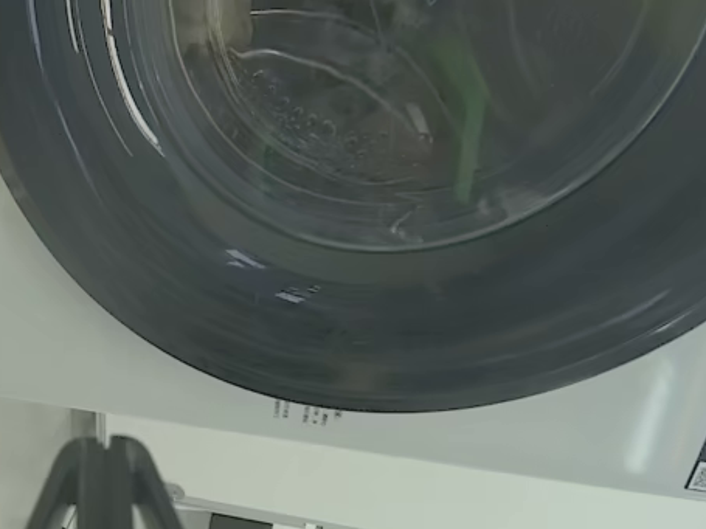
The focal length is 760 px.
Say whether the surface at (50,185) is located less than 60cm from the camera that shot this. Answer: Yes
Compute the norm of the vector from the surface at (317,303) to the surface at (30,276). In centimetres, please. Answer: About 20.5cm
Q: distance between the surface at (354,385) and the surface at (286,8)? In centimetres, please. Answer: About 24.8cm
If you measured straight from the surface at (50,185) to the surface at (348,135) with a ruler, what would you get? In centimetres, please. Answer: About 19.0cm
Let me know the depth of the surface at (317,303). In centimetres, please. Answer: About 49.1cm
